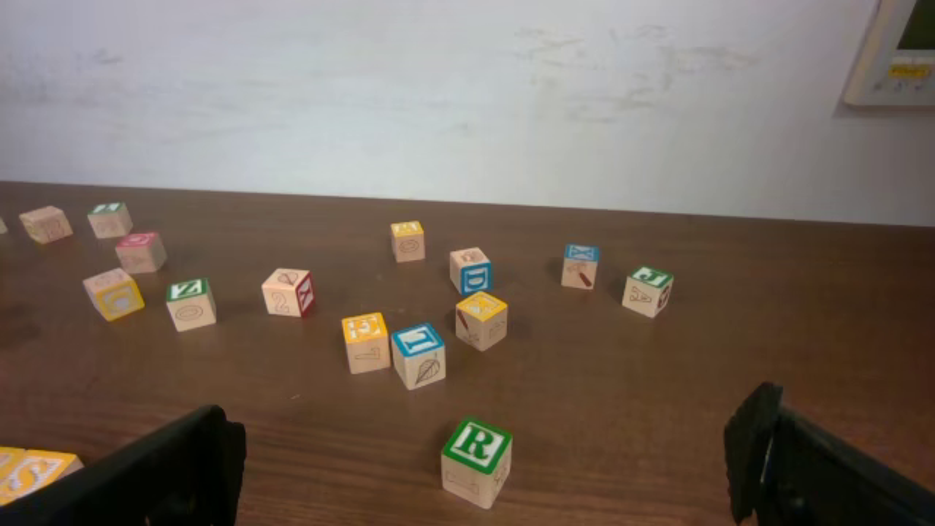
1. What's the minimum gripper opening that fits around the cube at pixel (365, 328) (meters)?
Approximately 0.029 m.
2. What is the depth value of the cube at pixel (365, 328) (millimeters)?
Roughly 350 mm.
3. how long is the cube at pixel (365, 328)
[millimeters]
I make the cube at pixel (365, 328) about 42 mm.
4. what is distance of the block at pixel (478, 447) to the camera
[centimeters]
Depth: 25.8 cm.
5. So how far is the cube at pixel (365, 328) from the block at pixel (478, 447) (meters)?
Approximately 0.132 m.
